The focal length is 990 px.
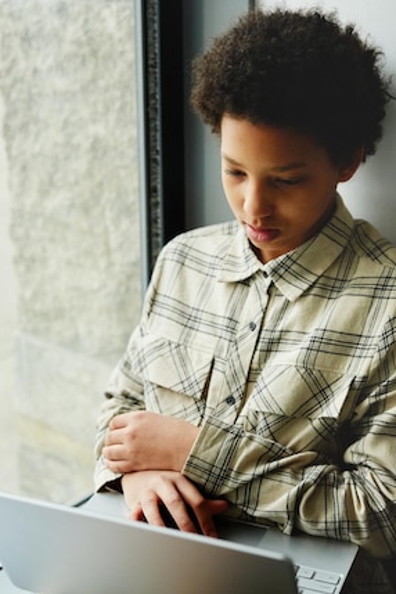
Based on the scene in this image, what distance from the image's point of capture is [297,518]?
48.8 inches

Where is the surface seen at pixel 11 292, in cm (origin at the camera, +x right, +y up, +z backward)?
(-34, 1, -184)

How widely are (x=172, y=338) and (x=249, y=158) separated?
11.9 inches

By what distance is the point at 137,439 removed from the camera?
4.40ft

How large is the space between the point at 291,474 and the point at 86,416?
2.75 feet

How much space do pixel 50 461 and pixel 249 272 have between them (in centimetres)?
86

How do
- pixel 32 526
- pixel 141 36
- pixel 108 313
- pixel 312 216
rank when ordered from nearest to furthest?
pixel 32 526
pixel 312 216
pixel 141 36
pixel 108 313

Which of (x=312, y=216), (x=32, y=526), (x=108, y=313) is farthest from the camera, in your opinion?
(x=108, y=313)

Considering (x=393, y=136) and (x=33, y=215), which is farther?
(x=33, y=215)

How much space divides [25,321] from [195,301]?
1.92 feet

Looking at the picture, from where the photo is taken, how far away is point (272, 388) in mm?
1303

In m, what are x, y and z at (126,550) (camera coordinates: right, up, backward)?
(-0.07, -0.27, -1.06)

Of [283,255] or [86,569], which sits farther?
[283,255]

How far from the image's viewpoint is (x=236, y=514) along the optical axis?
4.25 ft

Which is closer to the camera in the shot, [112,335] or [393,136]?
[393,136]

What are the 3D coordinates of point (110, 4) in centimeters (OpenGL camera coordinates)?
(-15, 50, -167)

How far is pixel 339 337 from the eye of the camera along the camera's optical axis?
1.27 m

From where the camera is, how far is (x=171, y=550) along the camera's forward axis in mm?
1030

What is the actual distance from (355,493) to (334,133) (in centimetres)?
45

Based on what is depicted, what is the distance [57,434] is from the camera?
79.4 inches

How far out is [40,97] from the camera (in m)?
1.75

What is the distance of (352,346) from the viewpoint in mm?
1269

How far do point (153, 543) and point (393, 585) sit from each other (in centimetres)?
49
